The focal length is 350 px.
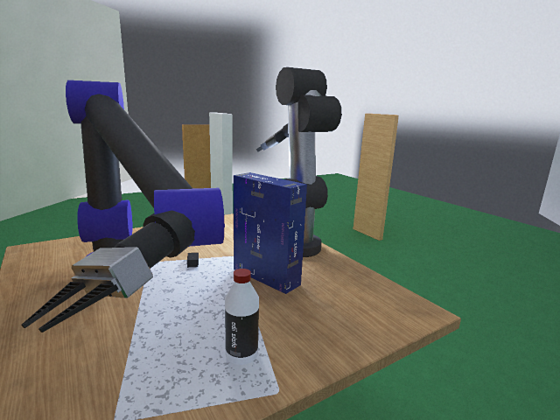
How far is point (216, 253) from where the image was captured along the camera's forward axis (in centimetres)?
106.6

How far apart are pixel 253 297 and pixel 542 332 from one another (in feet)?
7.631

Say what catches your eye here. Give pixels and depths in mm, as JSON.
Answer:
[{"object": "box", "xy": [269, 229], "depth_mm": 840}, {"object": "bottle", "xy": [241, 319], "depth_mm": 588}]

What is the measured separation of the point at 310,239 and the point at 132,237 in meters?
0.645

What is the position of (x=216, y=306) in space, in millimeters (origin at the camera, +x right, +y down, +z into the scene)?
(-144, 220, 787)

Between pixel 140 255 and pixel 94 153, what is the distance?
49.5 cm

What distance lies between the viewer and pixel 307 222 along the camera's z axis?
1055 mm

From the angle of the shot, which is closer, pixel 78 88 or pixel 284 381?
pixel 284 381

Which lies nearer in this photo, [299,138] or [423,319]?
[423,319]

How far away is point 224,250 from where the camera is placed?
42.78 inches

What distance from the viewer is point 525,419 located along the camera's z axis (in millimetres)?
1509

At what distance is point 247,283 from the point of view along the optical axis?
59.2cm

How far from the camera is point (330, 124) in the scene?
39.07 inches

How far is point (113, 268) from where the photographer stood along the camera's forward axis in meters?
0.448

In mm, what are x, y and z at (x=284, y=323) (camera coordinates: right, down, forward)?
(10, 242, 737)

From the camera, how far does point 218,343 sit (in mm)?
668

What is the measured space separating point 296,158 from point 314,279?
0.351 metres

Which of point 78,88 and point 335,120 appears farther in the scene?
point 335,120
